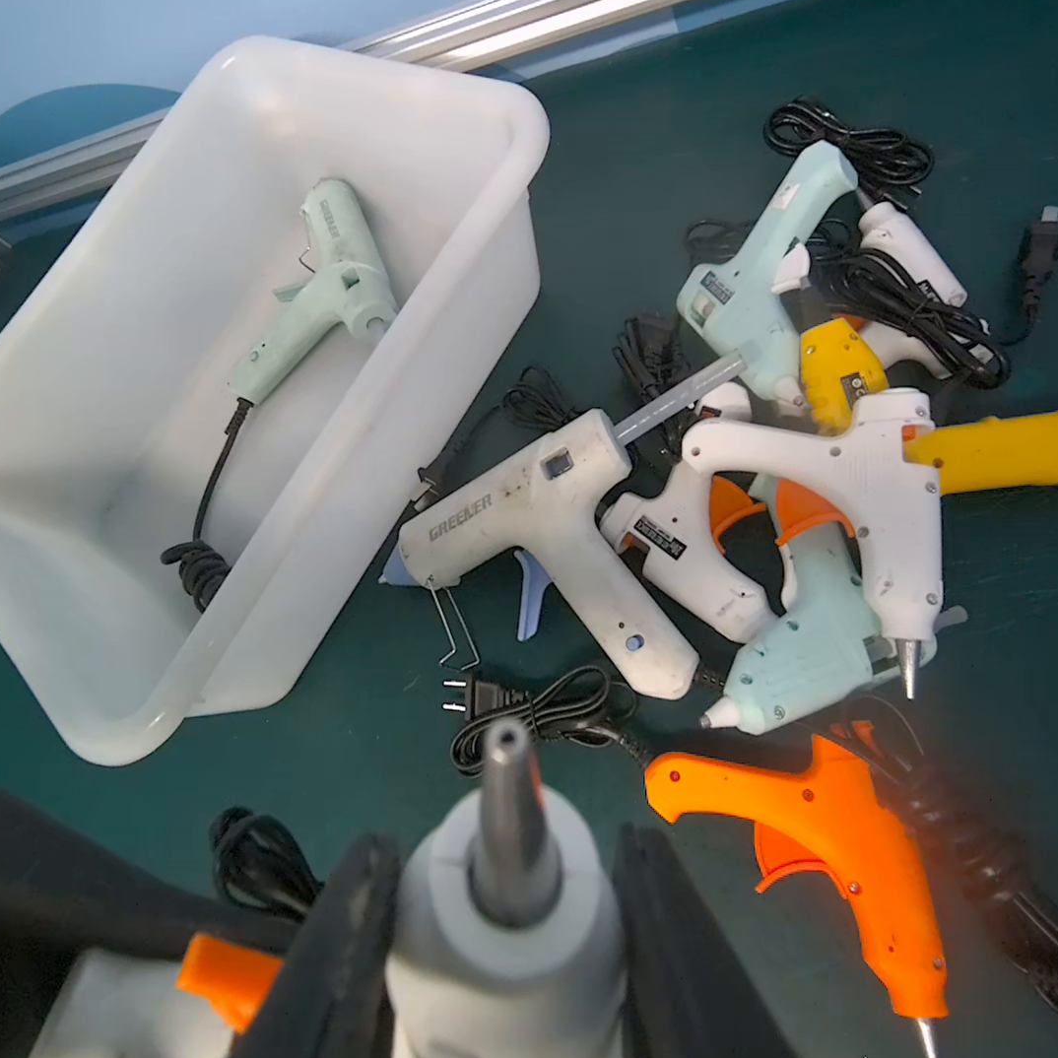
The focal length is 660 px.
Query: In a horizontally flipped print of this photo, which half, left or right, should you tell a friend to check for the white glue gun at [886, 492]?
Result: Left.
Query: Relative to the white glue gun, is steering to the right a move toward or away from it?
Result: Toward.
